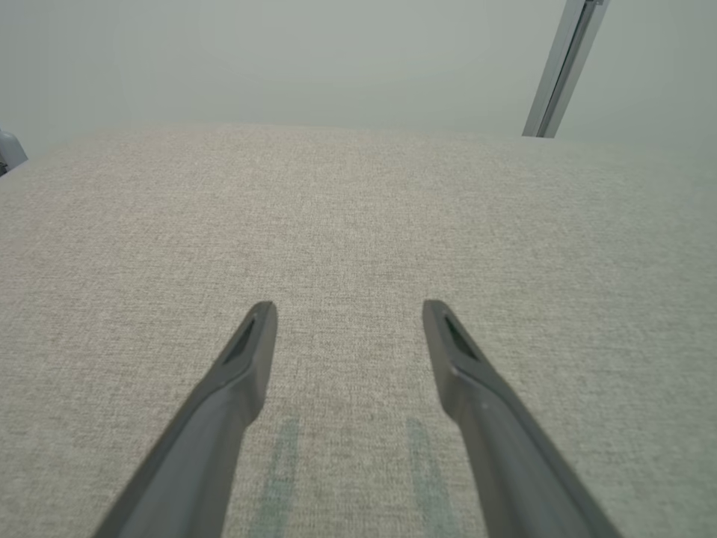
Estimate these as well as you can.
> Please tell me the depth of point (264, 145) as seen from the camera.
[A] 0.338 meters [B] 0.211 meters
A
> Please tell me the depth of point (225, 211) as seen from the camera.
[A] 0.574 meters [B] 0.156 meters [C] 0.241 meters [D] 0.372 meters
C
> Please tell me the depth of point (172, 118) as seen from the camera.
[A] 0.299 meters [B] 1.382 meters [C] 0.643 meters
C
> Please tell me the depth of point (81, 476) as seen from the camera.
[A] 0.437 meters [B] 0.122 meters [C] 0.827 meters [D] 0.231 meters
B
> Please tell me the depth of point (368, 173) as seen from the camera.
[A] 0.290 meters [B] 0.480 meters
A
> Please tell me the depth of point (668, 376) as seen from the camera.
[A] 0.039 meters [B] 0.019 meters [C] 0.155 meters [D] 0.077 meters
C
